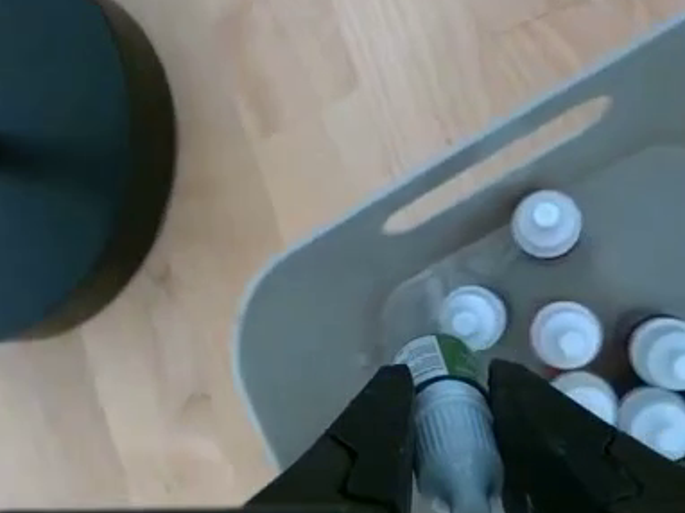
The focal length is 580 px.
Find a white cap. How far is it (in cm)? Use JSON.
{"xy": [563, 325], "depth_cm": 14.5}
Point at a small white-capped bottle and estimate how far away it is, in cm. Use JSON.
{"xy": [585, 386], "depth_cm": 14.3}
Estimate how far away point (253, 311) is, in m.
0.119
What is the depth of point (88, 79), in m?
0.195
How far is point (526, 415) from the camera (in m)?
0.081
